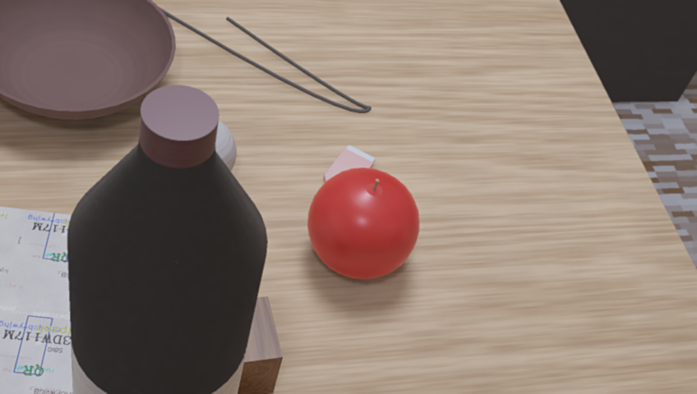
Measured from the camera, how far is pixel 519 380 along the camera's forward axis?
70.5 cm

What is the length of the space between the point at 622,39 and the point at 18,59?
4.197 feet

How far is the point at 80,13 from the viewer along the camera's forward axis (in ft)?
2.752

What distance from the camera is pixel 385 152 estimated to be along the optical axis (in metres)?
0.826

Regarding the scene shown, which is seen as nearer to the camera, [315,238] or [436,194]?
[315,238]

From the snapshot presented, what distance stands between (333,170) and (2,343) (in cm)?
28.4

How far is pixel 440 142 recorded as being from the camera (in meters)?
0.846

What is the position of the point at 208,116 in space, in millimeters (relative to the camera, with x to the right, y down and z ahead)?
(-54, -31, 382)

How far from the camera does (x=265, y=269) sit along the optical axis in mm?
725

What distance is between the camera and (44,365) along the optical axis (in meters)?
0.642

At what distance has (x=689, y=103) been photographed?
6.553ft

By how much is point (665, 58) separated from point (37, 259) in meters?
1.472

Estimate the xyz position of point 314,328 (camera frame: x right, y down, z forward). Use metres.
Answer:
(-0.024, 0.093, 0.700)

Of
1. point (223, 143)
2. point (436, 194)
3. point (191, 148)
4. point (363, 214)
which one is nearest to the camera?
point (191, 148)

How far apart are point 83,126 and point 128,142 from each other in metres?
0.038

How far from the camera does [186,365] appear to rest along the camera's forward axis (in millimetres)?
445

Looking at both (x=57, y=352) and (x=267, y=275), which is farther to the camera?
(x=267, y=275)

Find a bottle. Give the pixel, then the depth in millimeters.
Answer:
[164,261], 402 millimeters

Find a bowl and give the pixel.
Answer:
(81,55)
